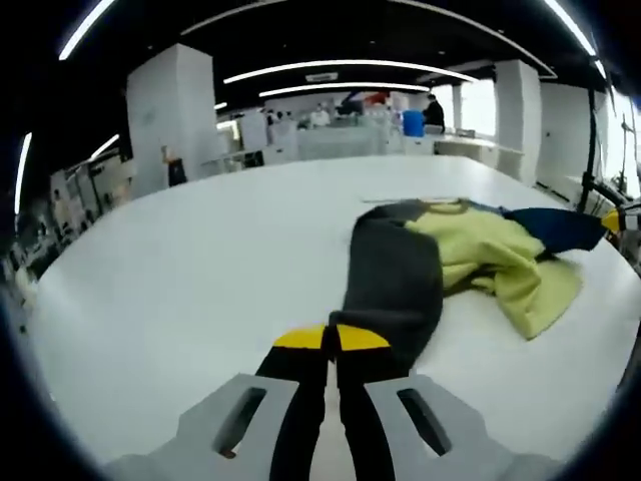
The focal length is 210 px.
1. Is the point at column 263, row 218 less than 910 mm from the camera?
yes
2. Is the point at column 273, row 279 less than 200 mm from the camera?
no
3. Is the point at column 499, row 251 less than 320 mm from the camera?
yes
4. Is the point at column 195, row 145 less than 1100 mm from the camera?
no
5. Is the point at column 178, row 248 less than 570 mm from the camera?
yes
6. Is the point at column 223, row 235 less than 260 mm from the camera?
no
